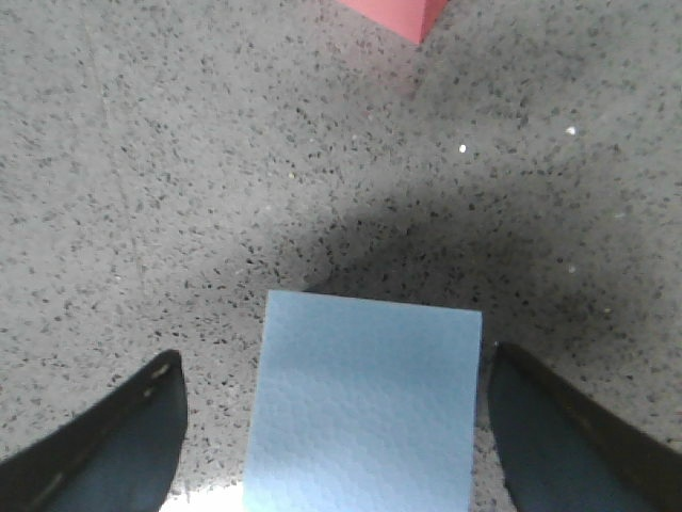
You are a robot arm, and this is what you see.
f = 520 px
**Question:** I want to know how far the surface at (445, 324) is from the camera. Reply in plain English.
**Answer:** The surface at (445, 324) lies at roughly 143 mm from the camera.

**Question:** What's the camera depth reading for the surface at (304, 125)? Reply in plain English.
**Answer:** The distance from the camera to the surface at (304, 125) comes out to 215 mm.

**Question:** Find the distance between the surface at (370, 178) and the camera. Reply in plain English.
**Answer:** From the lens, the surface at (370, 178) is about 210 mm away.

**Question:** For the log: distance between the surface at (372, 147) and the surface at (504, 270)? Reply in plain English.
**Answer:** A straight line from the surface at (372, 147) to the surface at (504, 270) would be 71 mm long.

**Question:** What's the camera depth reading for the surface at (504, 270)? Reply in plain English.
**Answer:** The image puts the surface at (504, 270) at a depth of 202 mm.

